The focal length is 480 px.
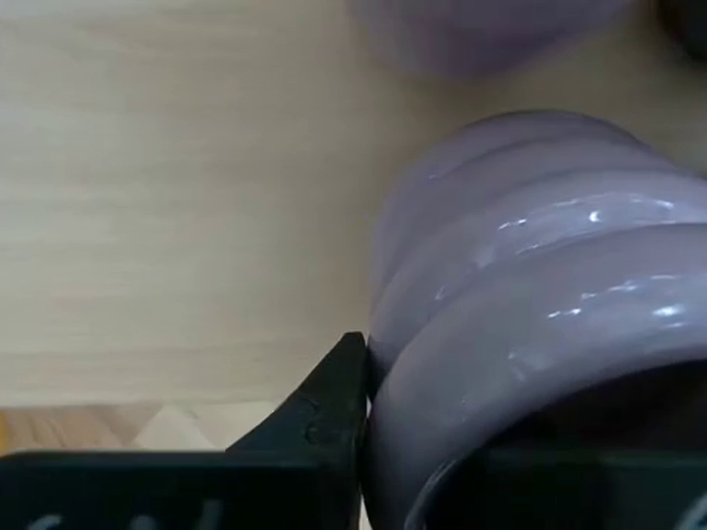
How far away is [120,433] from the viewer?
0.340 metres

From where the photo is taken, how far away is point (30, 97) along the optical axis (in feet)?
0.587

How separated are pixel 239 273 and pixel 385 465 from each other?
126mm

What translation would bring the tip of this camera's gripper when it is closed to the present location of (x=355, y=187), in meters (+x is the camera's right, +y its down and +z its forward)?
(-0.007, -0.048, 0.070)

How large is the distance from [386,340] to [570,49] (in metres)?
0.144

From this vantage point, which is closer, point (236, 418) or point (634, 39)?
point (634, 39)

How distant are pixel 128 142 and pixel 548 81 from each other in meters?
0.158

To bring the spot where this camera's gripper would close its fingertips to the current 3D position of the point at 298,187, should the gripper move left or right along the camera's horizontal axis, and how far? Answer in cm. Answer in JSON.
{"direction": "left", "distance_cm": 2.8}

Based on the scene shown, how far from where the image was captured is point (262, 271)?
184mm

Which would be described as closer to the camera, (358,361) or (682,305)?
(682,305)

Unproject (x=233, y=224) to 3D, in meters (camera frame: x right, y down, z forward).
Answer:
(-0.046, -0.016, 0.182)

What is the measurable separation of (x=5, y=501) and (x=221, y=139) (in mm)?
160

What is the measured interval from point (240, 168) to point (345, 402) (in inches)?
5.12

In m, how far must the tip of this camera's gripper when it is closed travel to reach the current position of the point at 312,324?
0.079

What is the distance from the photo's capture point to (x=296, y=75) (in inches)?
6.93

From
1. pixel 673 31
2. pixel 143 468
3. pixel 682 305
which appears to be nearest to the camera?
pixel 143 468

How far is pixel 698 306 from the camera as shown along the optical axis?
0.199ft

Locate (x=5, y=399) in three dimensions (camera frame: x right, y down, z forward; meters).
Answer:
(-0.143, 0.055, 0.191)

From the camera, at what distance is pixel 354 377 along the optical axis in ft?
0.263

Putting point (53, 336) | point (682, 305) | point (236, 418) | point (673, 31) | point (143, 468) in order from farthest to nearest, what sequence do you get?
point (236, 418) → point (53, 336) → point (673, 31) → point (682, 305) → point (143, 468)

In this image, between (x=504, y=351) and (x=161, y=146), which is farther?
(x=161, y=146)

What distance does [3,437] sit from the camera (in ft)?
1.110

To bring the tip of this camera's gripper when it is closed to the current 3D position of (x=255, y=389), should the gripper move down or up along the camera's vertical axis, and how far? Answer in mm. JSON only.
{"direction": "down", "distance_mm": 30}

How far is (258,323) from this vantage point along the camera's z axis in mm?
186

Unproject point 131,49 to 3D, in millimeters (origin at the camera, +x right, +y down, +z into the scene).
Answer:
(-83, -81, 176)

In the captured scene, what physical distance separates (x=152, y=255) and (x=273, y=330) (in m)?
0.056

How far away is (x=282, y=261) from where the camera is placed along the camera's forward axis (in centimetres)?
18.3
